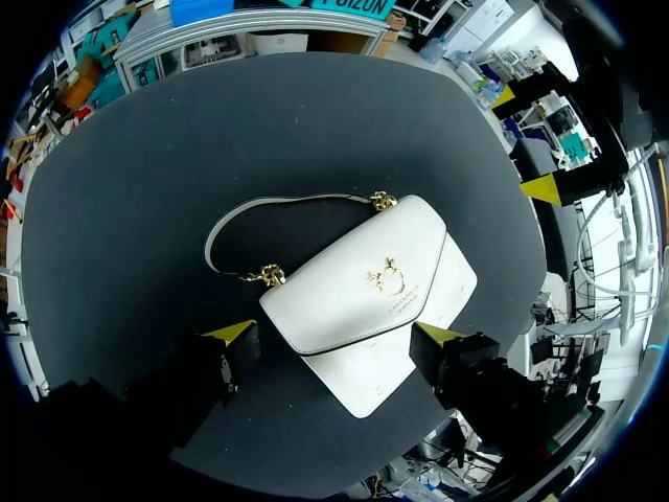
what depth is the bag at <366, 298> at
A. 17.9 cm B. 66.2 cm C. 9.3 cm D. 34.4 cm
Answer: A.
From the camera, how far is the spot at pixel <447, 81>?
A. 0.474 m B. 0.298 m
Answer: A.
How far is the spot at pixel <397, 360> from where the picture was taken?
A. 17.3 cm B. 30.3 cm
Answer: A.
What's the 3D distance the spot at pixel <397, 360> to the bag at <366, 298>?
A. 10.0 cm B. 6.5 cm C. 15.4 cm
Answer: B.
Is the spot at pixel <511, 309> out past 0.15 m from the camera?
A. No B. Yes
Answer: B.
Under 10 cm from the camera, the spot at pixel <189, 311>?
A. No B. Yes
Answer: A.
